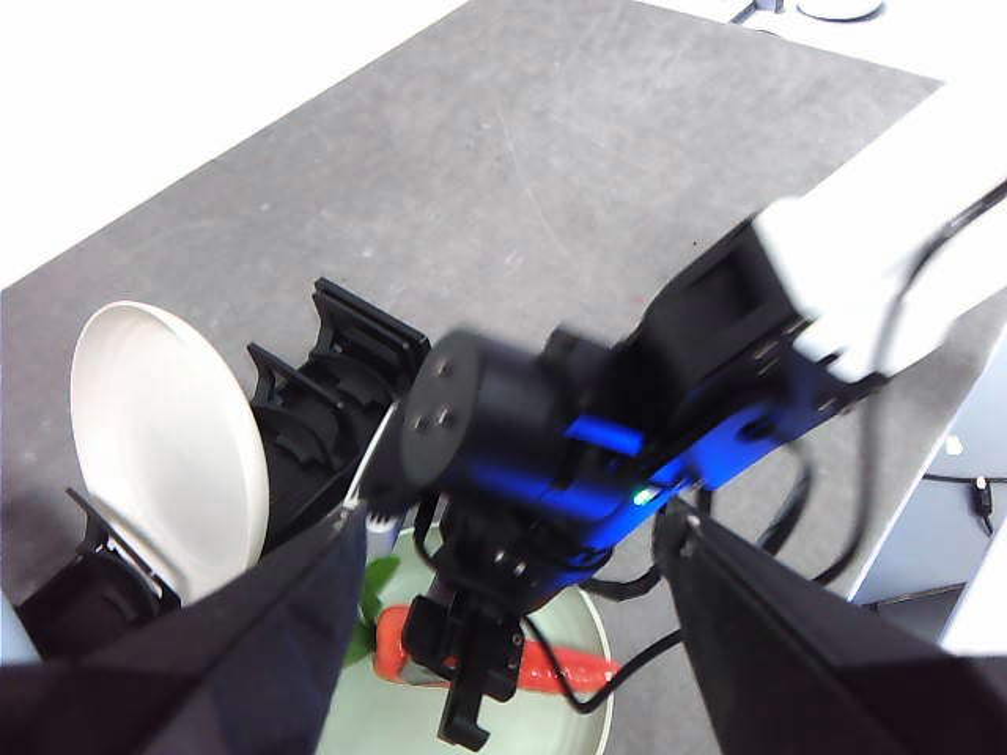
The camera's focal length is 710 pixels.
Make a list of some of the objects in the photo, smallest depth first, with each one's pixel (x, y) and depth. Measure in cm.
1. red chili pepper: [584, 672], 41.1 cm
2. light green plate: [368, 714], 43.1 cm
3. white plate: [169, 445], 48.3 cm
4. black dish rack: [317, 420], 53.3 cm

